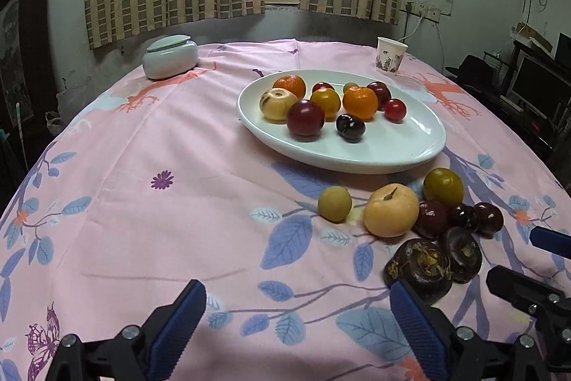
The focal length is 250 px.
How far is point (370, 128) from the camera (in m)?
0.286
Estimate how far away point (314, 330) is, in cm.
13.3
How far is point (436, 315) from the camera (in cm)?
7.7
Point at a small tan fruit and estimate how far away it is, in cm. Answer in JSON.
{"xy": [275, 103], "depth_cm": 25.9}
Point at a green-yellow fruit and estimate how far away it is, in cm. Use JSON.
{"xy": [333, 203], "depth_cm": 17.9}
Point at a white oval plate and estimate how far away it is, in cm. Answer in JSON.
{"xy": [387, 148], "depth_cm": 25.7}
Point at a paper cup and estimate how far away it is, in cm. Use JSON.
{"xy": [392, 51], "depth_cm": 43.2}
